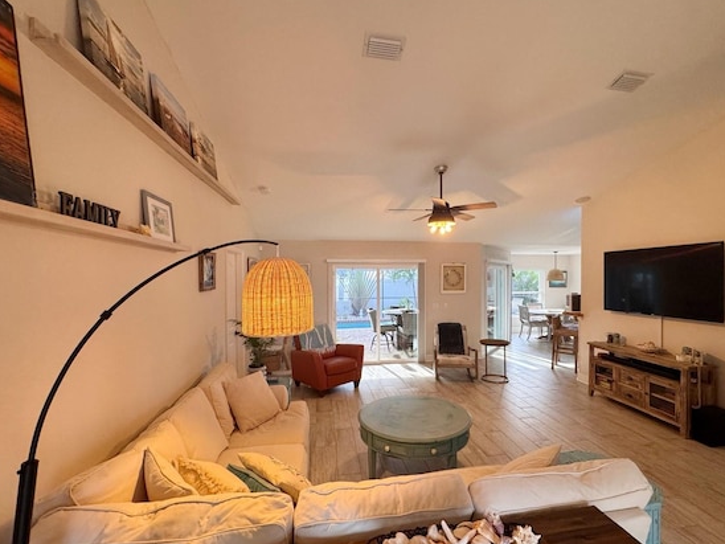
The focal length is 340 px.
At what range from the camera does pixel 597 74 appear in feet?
8.43

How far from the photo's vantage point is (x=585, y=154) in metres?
3.75

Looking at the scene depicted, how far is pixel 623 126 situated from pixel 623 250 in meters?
1.78

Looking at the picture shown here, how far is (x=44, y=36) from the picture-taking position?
1.26 meters

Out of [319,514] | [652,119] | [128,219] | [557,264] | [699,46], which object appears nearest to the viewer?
[319,514]

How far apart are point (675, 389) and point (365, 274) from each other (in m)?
4.79

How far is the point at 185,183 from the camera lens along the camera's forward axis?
111 inches

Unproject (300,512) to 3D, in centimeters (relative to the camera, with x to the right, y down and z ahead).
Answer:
(-21, 84, 116)

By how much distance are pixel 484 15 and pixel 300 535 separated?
2.79 meters

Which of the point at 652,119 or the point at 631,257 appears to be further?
the point at 631,257

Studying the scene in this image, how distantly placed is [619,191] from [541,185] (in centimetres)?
108

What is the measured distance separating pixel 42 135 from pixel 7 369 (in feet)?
2.84

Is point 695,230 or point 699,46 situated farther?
point 695,230

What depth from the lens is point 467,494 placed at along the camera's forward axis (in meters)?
1.21

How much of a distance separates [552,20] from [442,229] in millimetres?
1968

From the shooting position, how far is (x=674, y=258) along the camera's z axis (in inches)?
143

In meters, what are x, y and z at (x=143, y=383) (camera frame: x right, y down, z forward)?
(-1.32, 0.68, 2.10)

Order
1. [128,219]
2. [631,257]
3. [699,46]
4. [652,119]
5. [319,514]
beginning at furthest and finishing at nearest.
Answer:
[631,257] > [652,119] > [699,46] > [128,219] > [319,514]

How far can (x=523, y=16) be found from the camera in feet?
6.82

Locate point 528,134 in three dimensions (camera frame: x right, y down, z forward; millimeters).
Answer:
(1661, -1358, 3306)

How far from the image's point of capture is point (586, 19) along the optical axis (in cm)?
210

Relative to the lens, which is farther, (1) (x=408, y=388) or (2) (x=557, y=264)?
(2) (x=557, y=264)

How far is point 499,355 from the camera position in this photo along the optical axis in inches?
282
